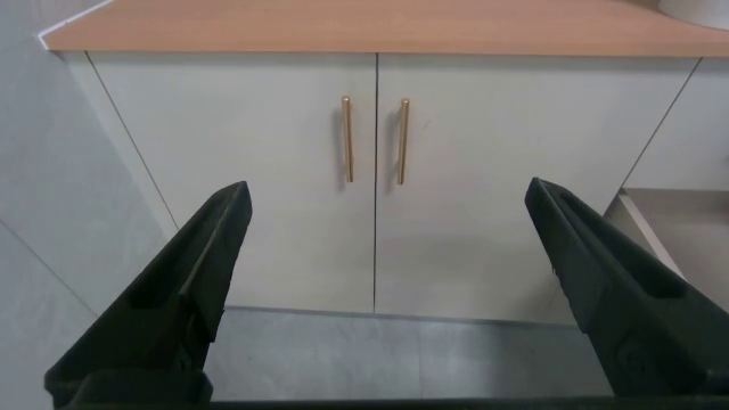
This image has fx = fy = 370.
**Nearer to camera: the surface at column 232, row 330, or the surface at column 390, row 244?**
the surface at column 390, row 244

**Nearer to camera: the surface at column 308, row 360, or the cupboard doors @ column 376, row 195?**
the cupboard doors @ column 376, row 195

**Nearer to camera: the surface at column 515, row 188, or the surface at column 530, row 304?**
the surface at column 515, row 188

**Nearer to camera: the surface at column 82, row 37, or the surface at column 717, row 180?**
the surface at column 82, row 37

